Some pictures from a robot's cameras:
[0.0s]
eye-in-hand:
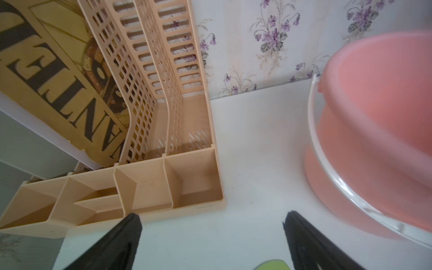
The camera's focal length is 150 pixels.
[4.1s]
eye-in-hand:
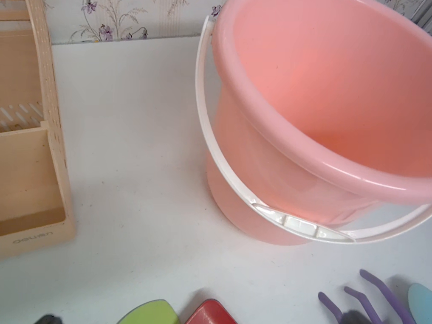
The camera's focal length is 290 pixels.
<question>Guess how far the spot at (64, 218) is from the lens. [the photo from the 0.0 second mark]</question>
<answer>8.8in</answer>
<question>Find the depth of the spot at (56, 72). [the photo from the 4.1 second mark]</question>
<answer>15.3in</answer>
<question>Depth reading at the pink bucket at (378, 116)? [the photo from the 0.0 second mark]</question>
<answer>9.7in</answer>
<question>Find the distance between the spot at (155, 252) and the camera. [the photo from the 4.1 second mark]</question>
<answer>11.5in</answer>
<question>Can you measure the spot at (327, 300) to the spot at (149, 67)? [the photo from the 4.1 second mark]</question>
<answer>14.7in</answer>
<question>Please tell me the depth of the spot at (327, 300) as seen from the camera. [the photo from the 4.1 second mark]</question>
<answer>12.0in</answer>
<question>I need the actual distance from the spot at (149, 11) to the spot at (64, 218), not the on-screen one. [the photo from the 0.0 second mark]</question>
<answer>14.1in</answer>
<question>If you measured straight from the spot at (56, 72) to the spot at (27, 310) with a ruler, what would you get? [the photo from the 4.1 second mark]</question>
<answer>11.2in</answer>
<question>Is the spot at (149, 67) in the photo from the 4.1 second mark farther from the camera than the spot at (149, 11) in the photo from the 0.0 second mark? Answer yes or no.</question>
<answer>yes</answer>
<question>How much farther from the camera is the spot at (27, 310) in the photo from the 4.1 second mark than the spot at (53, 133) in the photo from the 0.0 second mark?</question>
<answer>2.2in</answer>
